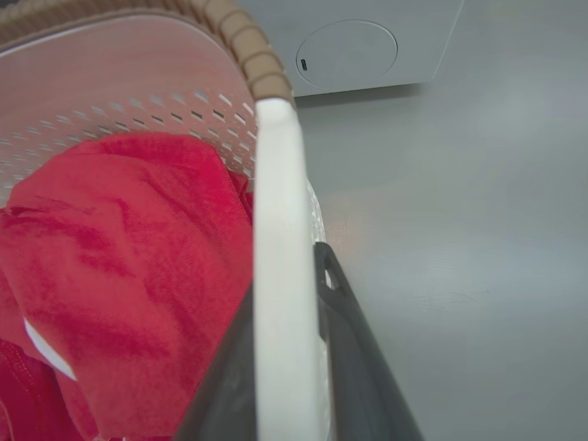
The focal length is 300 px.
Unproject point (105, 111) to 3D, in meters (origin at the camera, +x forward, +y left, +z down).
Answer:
(0.179, 0.106, -0.061)

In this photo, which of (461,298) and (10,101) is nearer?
(10,101)

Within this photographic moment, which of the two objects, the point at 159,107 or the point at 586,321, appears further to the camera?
the point at 586,321

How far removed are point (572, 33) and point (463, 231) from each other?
0.924 feet

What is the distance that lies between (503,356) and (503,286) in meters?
0.069

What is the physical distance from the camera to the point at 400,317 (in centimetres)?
31.4

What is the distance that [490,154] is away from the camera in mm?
329

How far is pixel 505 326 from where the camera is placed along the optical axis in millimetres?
281

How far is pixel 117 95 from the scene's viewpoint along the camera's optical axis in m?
0.171

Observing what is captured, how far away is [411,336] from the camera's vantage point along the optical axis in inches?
12.00

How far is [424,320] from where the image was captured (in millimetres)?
306

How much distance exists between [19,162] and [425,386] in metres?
0.383

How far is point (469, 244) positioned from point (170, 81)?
1.022 ft

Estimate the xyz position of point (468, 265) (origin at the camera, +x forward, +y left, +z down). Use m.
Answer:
(0.312, -0.188, 0.048)

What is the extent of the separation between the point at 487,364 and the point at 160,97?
349mm

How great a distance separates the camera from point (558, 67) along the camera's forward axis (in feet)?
1.111

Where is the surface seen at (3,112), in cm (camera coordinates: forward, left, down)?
(17.8, 16.4, -6.1)

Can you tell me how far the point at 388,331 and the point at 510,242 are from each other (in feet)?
0.534

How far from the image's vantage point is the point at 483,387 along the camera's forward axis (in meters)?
0.271

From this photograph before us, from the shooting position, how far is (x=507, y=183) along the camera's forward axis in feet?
1.064
